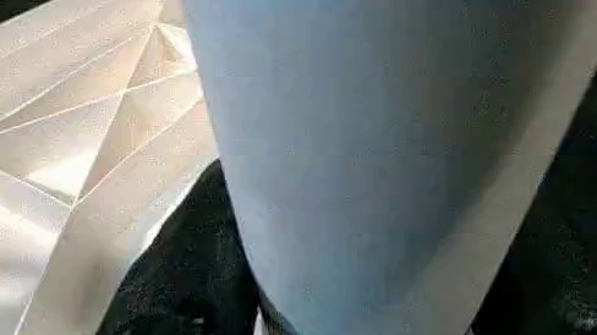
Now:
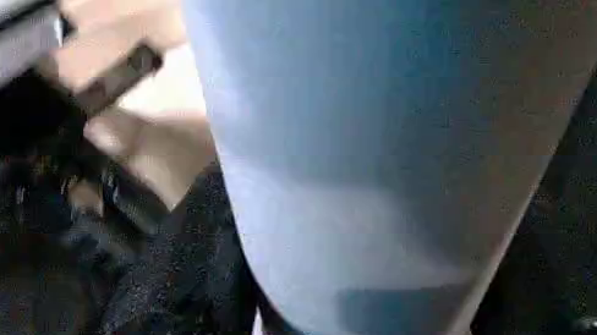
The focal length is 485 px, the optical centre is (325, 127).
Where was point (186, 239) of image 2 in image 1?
on the gripper
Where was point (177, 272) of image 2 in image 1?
on the gripper
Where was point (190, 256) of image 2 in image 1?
on the gripper
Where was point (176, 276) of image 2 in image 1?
on the gripper
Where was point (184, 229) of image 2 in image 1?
on the gripper
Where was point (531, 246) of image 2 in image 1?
on the gripper
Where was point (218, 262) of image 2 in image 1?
on the gripper
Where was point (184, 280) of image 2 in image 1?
on the gripper
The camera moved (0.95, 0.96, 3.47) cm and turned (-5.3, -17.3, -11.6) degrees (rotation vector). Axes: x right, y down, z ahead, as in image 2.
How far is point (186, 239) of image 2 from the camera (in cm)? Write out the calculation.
In image 1: it moves with the camera, so can't triangulate
Depth by eye ≈ 7.5 cm
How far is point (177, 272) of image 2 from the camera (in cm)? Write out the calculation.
In image 1: it moves with the camera, so can't triangulate
Depth by eye ≈ 7.0 cm
